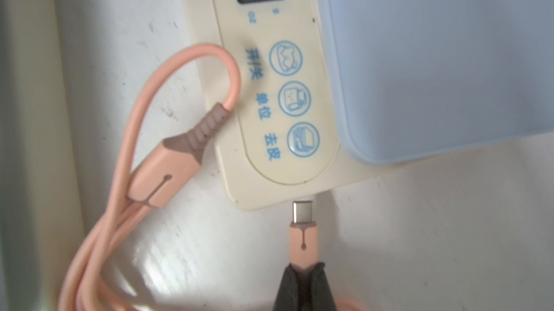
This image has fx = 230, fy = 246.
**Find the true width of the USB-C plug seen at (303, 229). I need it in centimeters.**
Best guess: 1.0 centimeters.

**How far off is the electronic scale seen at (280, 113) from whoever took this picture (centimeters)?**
9.3 centimeters or so.

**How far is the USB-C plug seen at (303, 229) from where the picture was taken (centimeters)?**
The camera is 8.5 centimeters from the USB-C plug seen at (303, 229).

